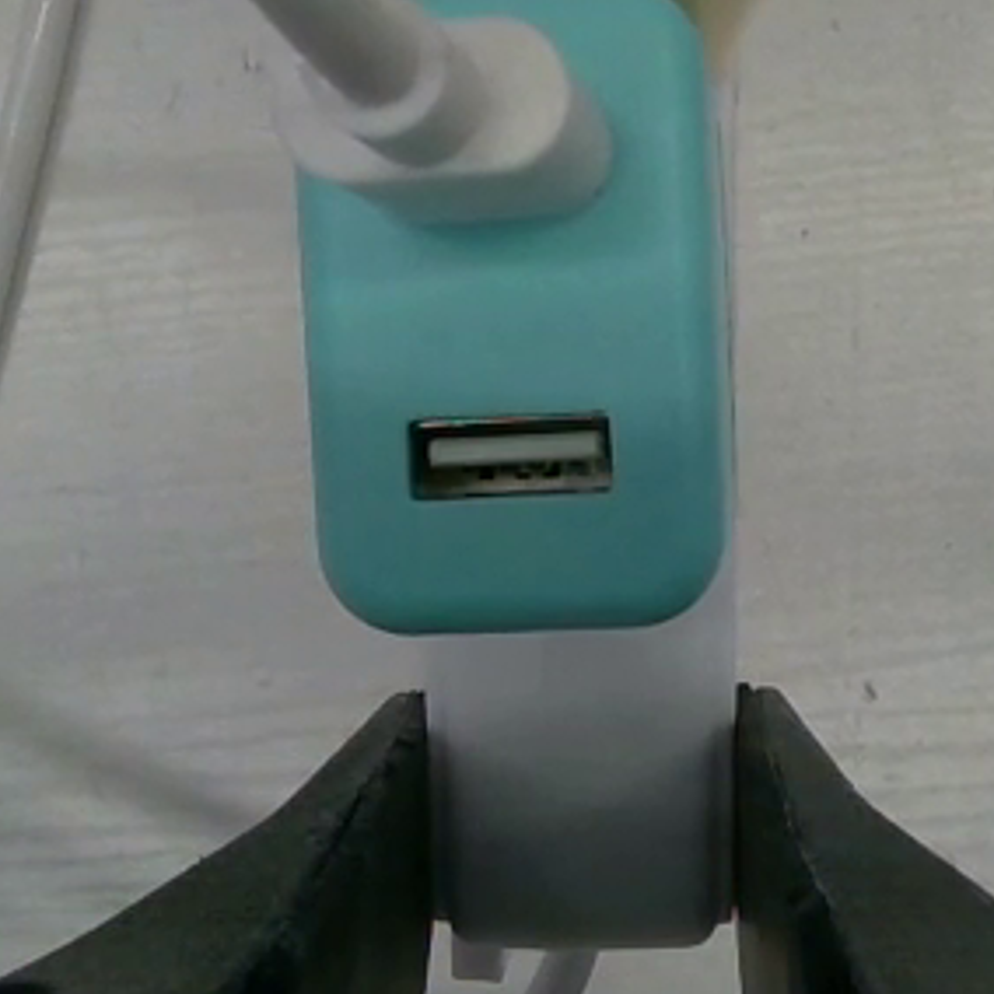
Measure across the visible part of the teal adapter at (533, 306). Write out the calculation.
Physical size ≈ 3.2 cm
Edge pixels: (306, 317), (726, 298)
Apparent size = sqrt((726 - 306)^2 + (317 - 298)^2) = 420 px
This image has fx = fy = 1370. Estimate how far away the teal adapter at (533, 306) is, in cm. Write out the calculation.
Distance from the camera = focal length * physical size / apparent size = 1370 * 3.2 / 420 = 10.4 cm
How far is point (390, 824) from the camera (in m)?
0.115
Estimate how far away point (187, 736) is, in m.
0.203
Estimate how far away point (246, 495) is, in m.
0.202
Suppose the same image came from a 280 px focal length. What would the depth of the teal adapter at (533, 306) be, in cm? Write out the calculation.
Distance from the camera = focal length * physical size / apparent size = 280 * 3.2 / 420 = 2.1 cm
